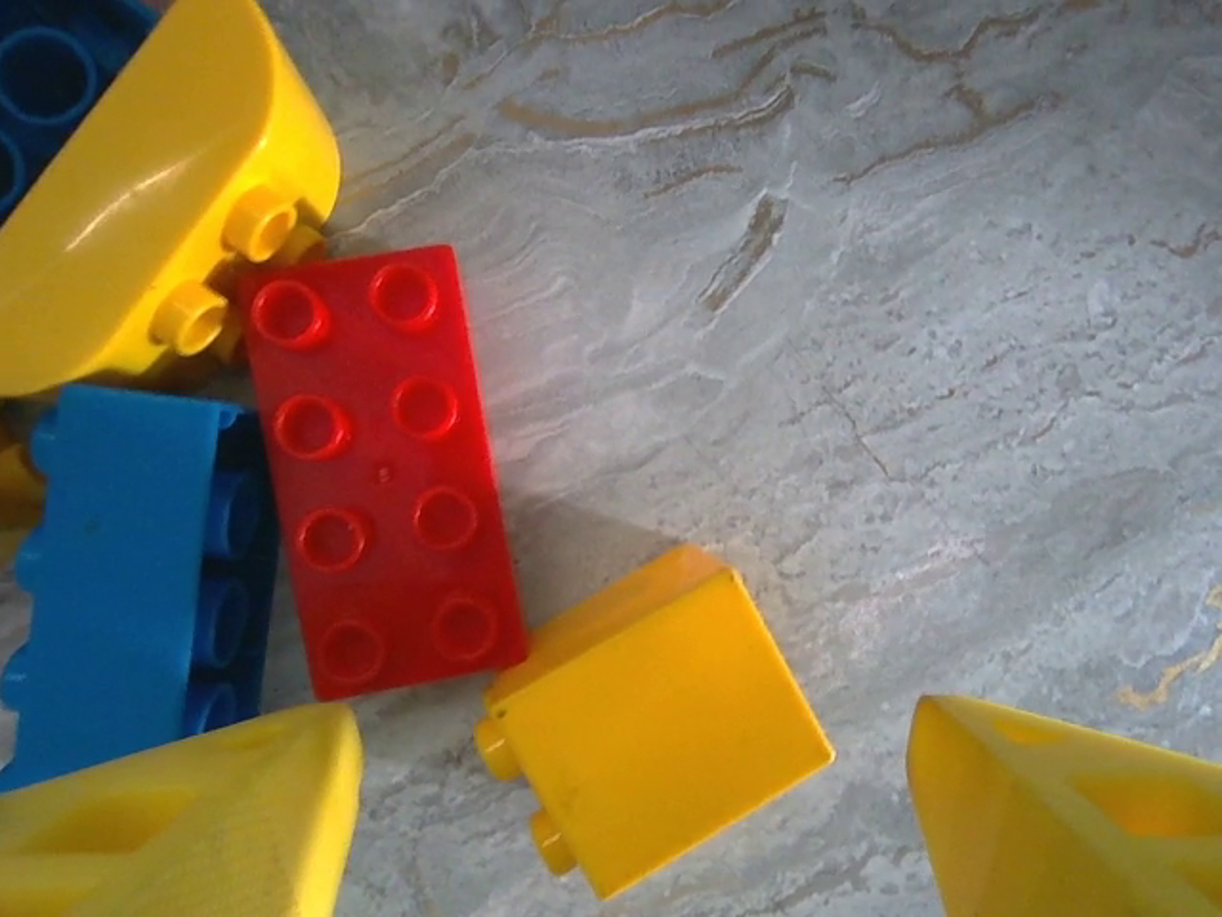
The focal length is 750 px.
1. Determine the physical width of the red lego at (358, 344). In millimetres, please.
30 mm.
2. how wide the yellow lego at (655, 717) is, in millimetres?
38 mm.
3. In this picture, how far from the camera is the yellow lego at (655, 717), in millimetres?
102 mm.
